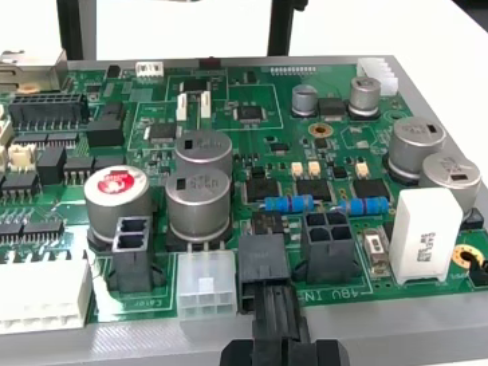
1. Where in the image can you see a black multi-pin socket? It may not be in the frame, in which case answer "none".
[327, 241]
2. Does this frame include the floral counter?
no
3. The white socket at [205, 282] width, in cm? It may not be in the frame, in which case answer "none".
1.4
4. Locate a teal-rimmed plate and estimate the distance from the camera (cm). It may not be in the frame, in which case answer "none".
none
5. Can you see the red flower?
no
